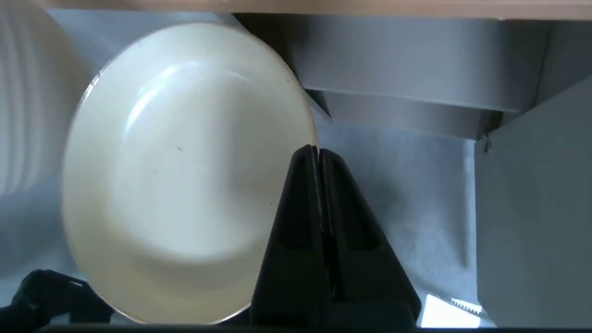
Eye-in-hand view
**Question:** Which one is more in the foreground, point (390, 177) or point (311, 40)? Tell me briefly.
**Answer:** Point (311, 40) is closer.

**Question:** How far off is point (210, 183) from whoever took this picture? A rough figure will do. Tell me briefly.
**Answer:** The depth is 197 mm.

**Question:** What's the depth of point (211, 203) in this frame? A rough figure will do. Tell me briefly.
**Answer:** Its depth is about 195 mm.

